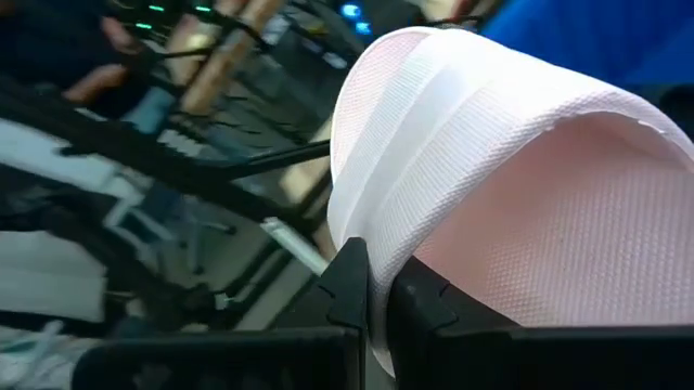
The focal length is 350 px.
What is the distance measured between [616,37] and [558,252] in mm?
365

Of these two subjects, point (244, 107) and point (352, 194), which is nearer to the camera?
point (352, 194)

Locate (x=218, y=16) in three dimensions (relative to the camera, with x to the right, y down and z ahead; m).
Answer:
(-0.530, -0.733, 1.471)

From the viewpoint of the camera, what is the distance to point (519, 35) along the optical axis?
32.3 centimetres

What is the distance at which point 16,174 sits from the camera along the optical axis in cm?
226.5

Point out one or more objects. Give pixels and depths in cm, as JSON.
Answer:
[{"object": "pink slide", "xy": [374, 244], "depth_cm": 9.4}]

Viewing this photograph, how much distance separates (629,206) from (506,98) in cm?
7.2

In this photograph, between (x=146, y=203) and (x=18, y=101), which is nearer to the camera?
(x=18, y=101)

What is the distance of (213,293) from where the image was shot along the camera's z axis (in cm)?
66.4

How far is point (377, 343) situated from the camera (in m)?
0.091

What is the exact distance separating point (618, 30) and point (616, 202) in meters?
0.358

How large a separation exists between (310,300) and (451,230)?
88mm

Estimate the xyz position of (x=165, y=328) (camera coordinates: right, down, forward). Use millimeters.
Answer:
(-315, 240, 617)

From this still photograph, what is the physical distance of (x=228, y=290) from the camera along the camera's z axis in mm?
711

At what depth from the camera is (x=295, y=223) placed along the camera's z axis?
62.7cm

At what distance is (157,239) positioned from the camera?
2.075 m

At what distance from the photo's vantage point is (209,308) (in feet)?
2.147

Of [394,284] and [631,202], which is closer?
[394,284]
